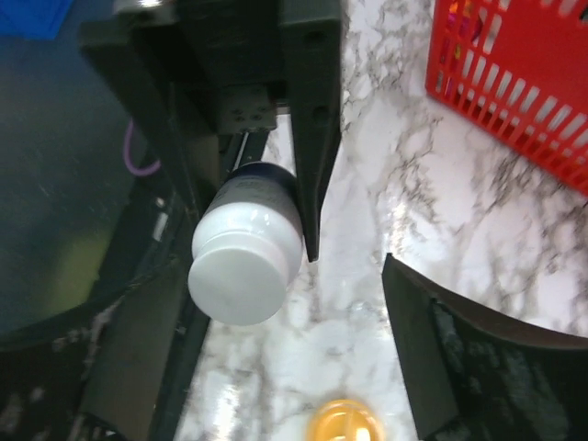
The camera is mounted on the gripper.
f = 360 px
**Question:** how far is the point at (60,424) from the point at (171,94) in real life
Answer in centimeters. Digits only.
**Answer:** 12.7

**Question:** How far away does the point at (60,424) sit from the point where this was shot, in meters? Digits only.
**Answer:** 0.071

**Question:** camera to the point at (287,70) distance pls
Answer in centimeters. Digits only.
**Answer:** 13.5

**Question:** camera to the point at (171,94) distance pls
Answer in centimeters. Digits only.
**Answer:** 15.5

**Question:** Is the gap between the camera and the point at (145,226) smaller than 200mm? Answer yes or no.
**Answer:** no

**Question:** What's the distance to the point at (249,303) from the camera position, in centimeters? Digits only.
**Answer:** 14.5

